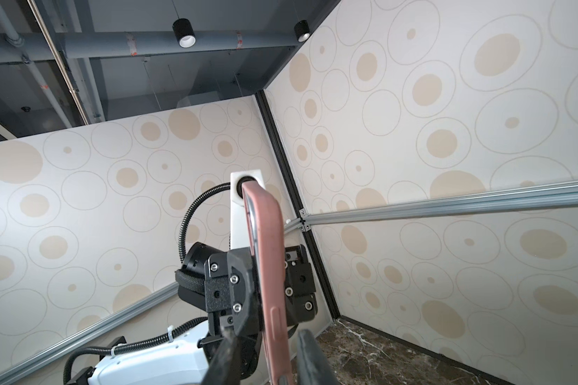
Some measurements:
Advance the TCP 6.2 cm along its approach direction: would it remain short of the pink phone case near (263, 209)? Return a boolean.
false

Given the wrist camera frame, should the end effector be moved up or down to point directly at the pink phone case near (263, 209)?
up

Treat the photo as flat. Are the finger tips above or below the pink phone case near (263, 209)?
below

